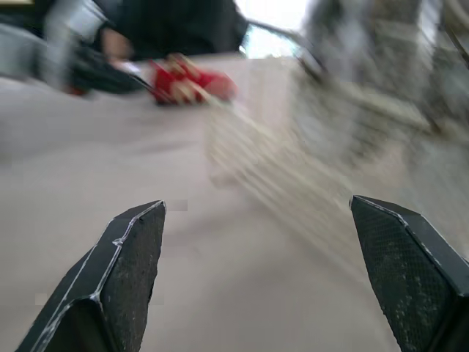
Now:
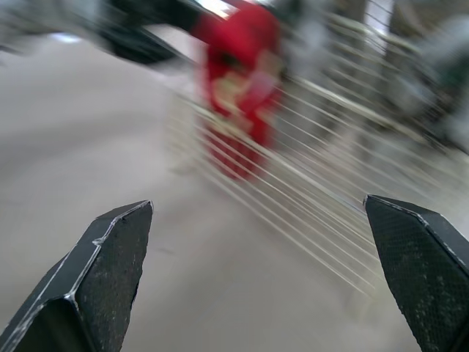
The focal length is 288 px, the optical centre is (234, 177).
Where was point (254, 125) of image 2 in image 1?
moved
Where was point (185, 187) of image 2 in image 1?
[225, 199]
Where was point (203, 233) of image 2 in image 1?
[238, 244]
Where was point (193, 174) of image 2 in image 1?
[235, 187]
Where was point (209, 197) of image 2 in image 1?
[248, 210]
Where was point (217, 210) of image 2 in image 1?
[255, 223]
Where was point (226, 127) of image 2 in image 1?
moved
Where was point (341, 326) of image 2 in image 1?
out of view
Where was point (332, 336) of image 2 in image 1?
out of view
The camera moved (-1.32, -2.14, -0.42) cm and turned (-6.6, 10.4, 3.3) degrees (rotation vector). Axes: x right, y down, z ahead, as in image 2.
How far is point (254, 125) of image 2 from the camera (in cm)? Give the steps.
In image 1: it moved, so can't triangulate
Depth by eye ≈ 24.6 cm
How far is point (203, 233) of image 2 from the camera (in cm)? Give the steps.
In image 1: (238, 244)
Lens distortion: small
Without the rotation = (238, 244) rotated by (6.6, -10.4, -3.3) degrees = (189, 212)
Shift in y = 212 − 233 = -21 px
Pixels from centre = 212 − 177 = 35 px
Depth = (focal length × move down − pixels from centre × move ahead) / shift = (288 × (-2.14) − 35 × (-0.42)) / (-21) = (-616.32 − (-14.7)) / (-21) = -601.62 / (-21) = 28.6 cm
